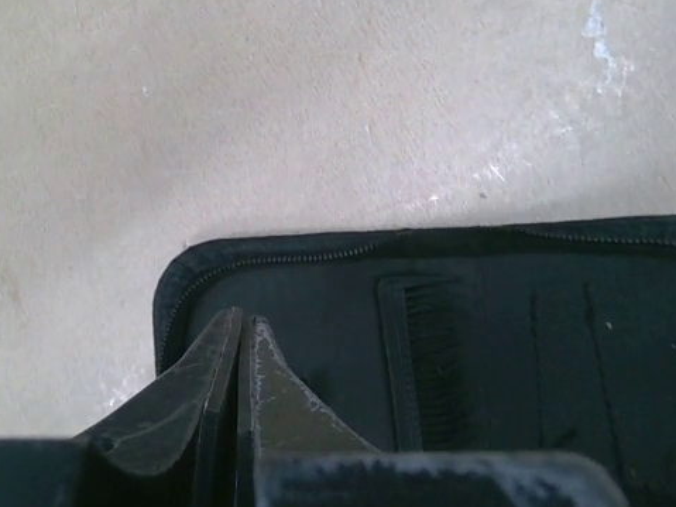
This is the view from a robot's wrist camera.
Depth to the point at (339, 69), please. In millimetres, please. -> 204 mm from the camera.
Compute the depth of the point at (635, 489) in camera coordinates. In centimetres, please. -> About 18.1 cm.
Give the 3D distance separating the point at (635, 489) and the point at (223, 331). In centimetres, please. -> Around 13.0 cm, point to point.
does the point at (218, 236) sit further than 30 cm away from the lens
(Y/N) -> N
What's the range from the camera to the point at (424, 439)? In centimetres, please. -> 19.5 cm, roughly.
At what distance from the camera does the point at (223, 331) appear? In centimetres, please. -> Somewhere near 12.5 cm.
